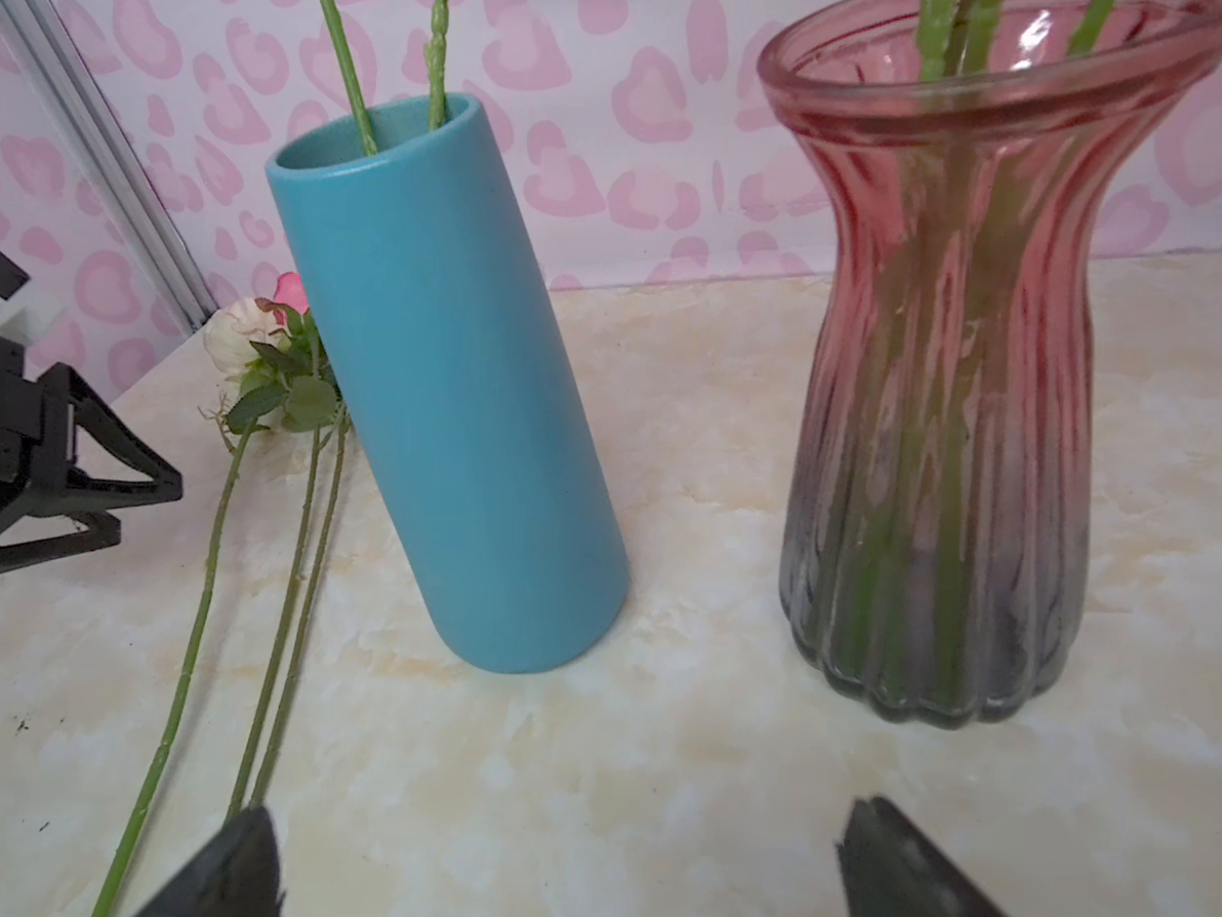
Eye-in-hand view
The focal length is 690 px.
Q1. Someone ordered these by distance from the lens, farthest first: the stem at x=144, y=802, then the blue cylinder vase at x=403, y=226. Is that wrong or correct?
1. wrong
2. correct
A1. 2

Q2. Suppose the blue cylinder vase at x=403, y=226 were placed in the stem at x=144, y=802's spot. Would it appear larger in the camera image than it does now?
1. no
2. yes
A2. 1

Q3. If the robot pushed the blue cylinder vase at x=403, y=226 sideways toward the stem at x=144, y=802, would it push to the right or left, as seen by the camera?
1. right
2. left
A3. 2

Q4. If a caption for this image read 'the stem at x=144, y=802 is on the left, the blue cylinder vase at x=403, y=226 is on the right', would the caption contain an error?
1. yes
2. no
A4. 2

